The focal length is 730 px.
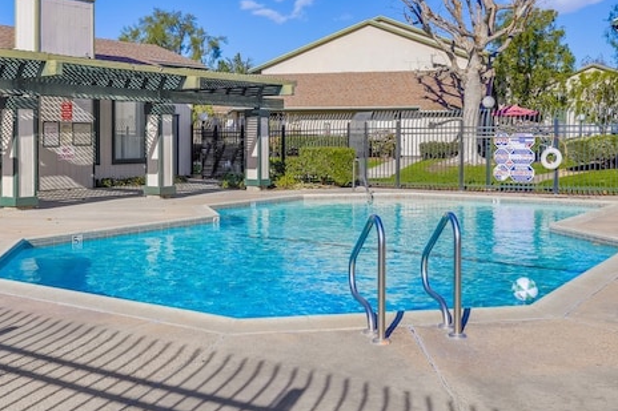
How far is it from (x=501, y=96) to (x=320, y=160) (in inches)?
804

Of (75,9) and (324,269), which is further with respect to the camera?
(75,9)

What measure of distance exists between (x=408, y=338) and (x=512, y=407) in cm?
150

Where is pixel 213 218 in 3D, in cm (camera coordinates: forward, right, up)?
(1479, -193, -27)

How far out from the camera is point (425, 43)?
126ft

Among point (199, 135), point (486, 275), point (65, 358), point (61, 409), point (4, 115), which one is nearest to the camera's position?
point (61, 409)

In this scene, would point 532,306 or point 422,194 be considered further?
point 422,194

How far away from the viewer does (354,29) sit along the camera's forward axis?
40633 millimetres

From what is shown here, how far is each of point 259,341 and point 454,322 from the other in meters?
1.53

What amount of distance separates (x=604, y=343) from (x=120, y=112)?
61.8 ft

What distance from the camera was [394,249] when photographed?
474 inches

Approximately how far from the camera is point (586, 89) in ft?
124

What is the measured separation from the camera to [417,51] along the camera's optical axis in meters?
39.1

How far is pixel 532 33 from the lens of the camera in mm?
37506

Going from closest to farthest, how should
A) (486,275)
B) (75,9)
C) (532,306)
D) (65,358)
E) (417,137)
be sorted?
1. (65,358)
2. (532,306)
3. (486,275)
4. (75,9)
5. (417,137)

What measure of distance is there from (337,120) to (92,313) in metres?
28.7

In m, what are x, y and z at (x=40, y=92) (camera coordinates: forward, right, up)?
(15.07, -5.58, 2.36)

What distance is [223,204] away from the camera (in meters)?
17.2

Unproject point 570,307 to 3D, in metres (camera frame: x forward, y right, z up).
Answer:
(6.56, 2.35, -0.92)

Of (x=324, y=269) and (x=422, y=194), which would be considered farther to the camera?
(x=422, y=194)

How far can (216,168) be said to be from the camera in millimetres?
27515

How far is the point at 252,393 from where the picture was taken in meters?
4.43

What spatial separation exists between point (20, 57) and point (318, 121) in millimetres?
22733
